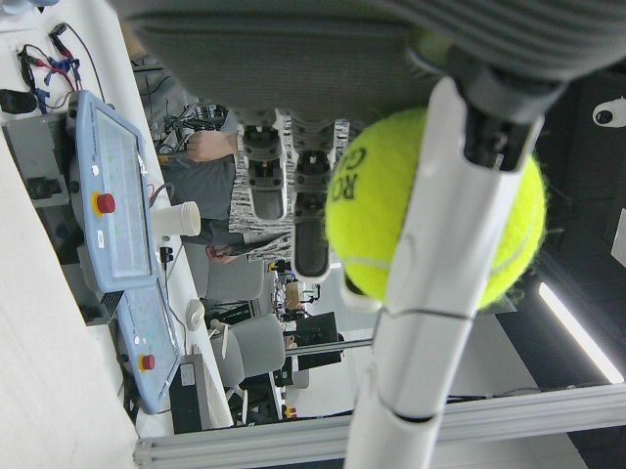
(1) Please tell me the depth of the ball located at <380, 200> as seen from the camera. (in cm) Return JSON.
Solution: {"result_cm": 9.0}
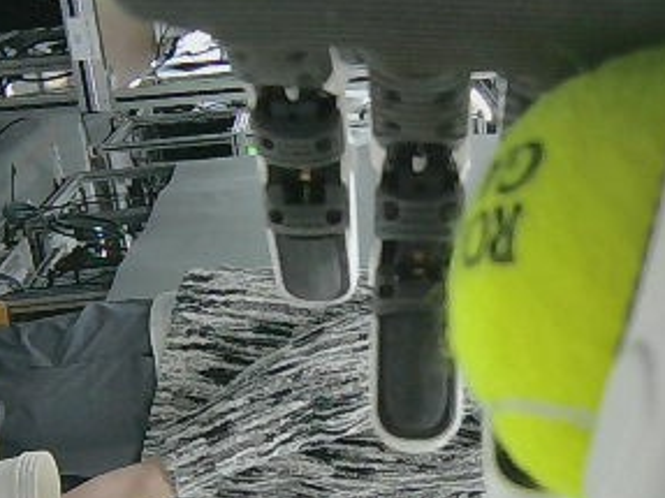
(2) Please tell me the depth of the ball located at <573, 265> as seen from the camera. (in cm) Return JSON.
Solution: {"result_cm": 8.6}
